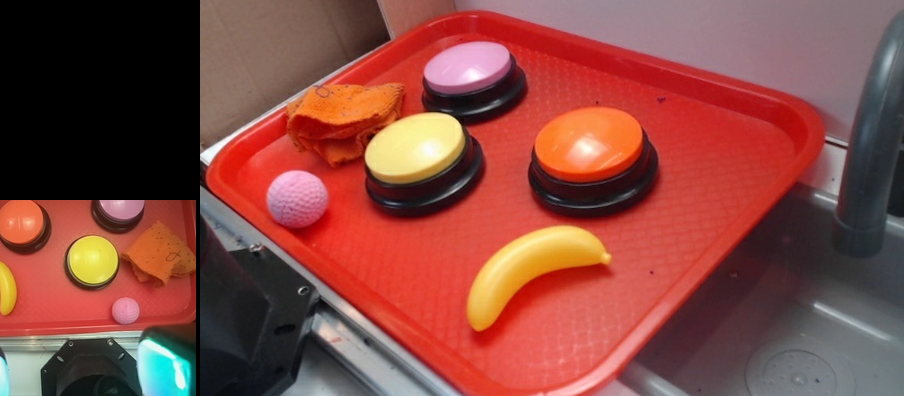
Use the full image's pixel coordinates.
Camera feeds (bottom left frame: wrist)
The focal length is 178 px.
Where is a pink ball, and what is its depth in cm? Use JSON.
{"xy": [125, 310], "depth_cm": 26.4}
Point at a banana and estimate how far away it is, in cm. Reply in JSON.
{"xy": [5, 286], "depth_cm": 26.3}
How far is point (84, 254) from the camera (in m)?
0.256
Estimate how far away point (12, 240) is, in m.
0.256
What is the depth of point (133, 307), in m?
0.264
